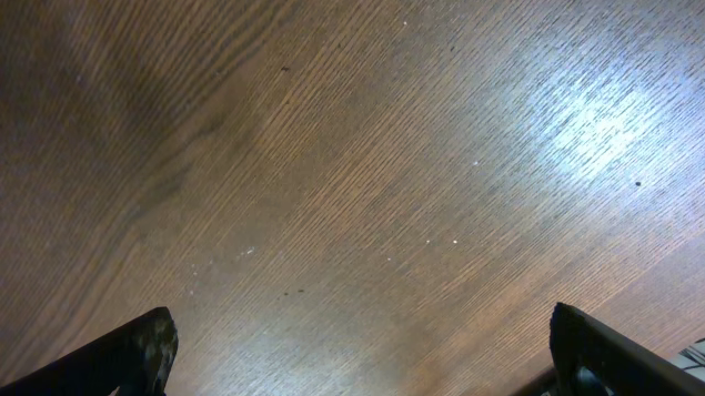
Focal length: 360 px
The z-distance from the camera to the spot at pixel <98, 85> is 0.192 m.
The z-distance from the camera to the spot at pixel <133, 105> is 0.197 m.
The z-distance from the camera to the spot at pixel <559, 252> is 0.245 m.
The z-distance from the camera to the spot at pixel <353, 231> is 0.233 m.
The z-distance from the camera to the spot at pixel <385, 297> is 0.257 m.
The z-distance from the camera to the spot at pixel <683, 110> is 0.207 m.
